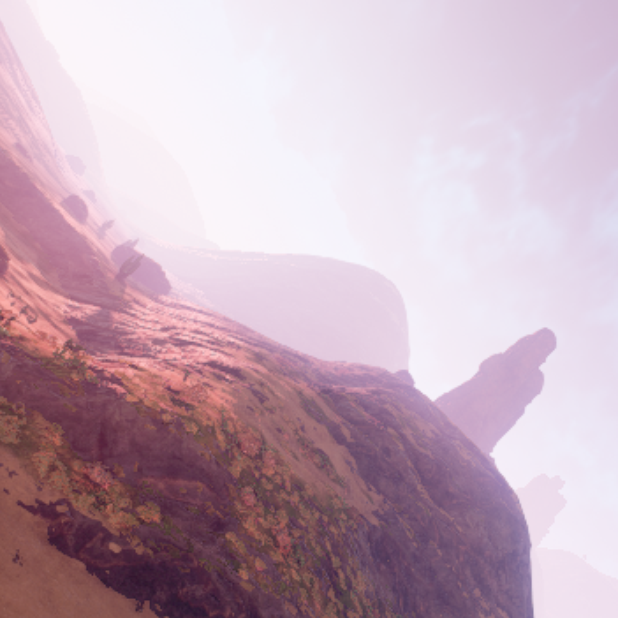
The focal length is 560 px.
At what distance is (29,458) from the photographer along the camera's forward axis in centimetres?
2142

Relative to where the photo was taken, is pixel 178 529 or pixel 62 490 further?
pixel 178 529

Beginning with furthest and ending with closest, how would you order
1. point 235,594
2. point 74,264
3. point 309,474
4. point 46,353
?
point 74,264 → point 309,474 → point 46,353 → point 235,594

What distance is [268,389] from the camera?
4341 centimetres

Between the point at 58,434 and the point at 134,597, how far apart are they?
737cm

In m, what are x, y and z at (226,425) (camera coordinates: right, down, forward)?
(-4.50, 6.70, 31.68)

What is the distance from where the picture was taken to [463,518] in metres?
54.2

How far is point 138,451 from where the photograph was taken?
25.7 meters

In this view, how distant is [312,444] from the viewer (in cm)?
4340

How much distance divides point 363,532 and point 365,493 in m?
5.57

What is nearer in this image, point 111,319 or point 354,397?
point 111,319

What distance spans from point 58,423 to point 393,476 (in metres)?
34.1

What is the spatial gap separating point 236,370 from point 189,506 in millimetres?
18381

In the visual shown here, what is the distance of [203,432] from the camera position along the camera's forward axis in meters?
29.5

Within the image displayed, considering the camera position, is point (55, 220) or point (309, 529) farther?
point (55, 220)

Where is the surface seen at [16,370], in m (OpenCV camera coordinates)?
(-11.86, 2.83, 24.98)

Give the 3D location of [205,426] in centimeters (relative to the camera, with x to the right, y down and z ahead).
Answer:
(-535, 642, 3004)

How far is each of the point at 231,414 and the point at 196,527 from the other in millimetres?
10392

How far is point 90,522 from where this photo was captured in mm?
21059

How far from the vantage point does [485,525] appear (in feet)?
181

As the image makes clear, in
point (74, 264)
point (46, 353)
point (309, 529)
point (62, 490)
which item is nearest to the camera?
point (62, 490)

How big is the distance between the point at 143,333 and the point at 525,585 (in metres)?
47.1

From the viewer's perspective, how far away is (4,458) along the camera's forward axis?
2041 centimetres
